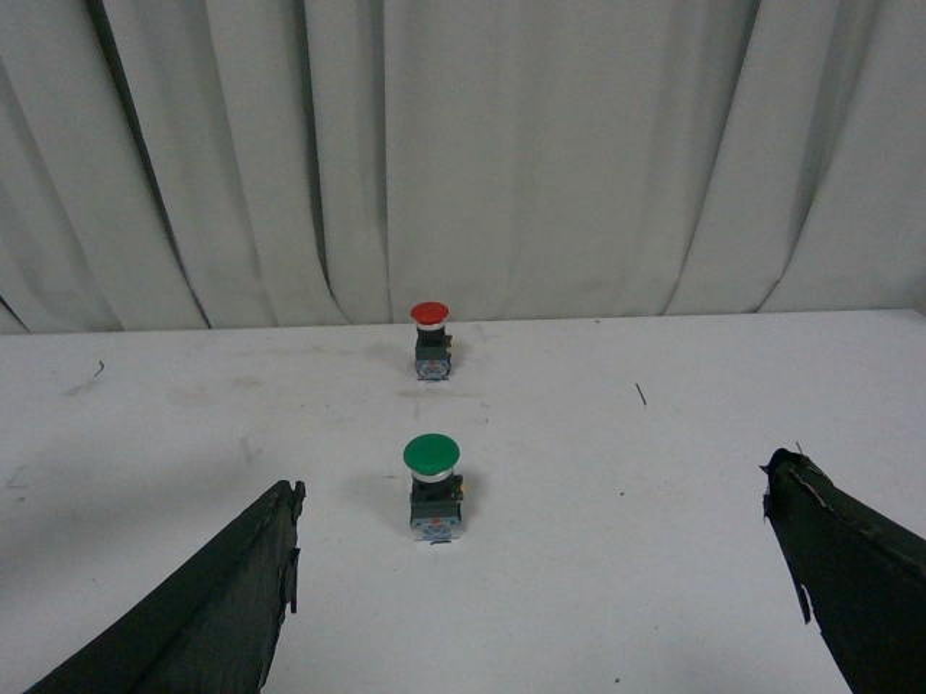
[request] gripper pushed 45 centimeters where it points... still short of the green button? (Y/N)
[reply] N
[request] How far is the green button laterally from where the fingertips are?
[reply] left by 3.1 centimeters
